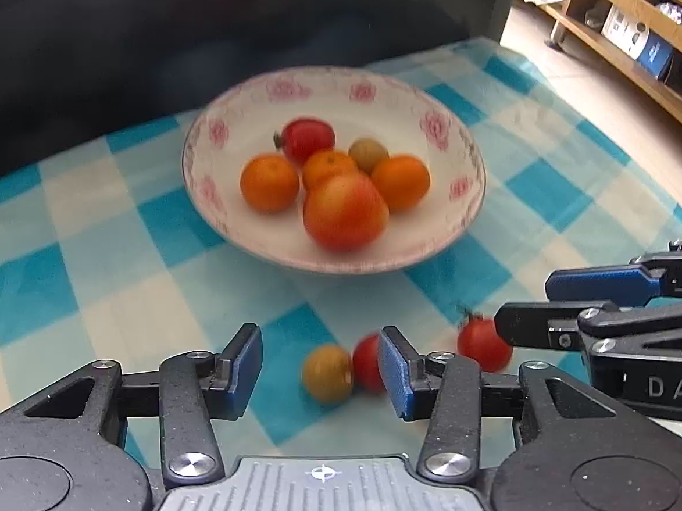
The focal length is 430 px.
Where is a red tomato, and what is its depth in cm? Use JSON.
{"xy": [364, 356], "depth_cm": 19.1}
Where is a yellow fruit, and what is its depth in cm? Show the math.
Pixel: (328, 366)
Opposite edges: (301, 374), (352, 374)
Span in the image = 352 − 301 = 51 px
Actual span ≈ 2.3 cm
Distance from the camera = focal length × actual span ÷ span in the image = 430 × 2.3 ÷ 51 = 19.4 cm
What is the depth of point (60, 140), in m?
0.281
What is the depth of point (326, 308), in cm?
22.7
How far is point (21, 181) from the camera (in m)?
0.261
